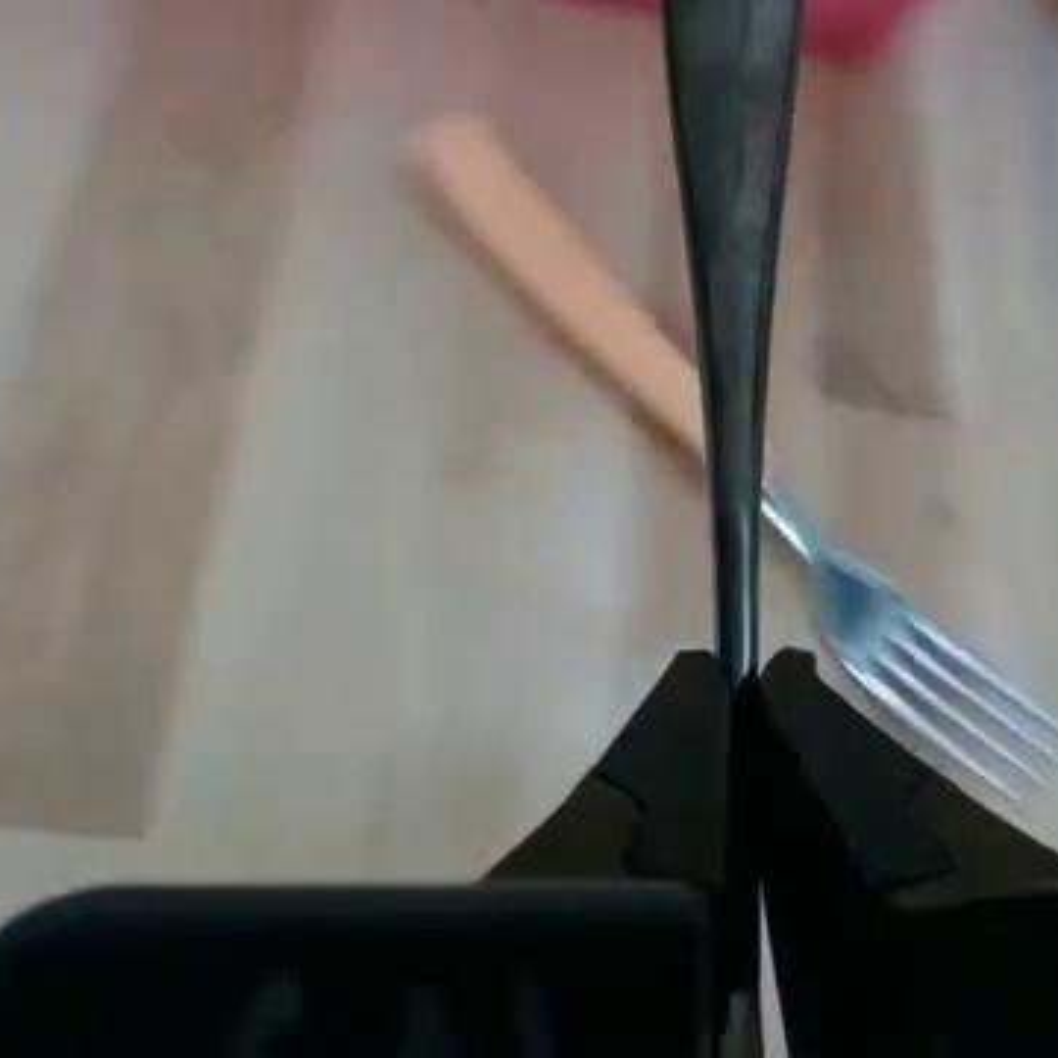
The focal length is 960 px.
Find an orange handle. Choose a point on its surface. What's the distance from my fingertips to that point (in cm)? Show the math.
Where the fingertips would meet: at (731, 695), depth: about 10.9 cm
Orange handle: at (530, 239), depth: about 23.1 cm
Forward = object depth - fingertip depth = 23.1 - 10.9 = 12.2 cm
Right of the fingertips: about -3.7 cm
Down from the fingertips: about -9.0 cm
Distance = sqrt(forward^2 + right^2 + down^2) = sqrt(12.2^2 + (-3.7)^2 + (-9.0)^2) = 15.6 cm
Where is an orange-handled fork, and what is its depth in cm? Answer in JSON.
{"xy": [947, 695], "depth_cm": 22.4}
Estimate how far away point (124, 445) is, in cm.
20.0
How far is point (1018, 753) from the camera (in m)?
0.225
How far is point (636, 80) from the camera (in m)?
0.262
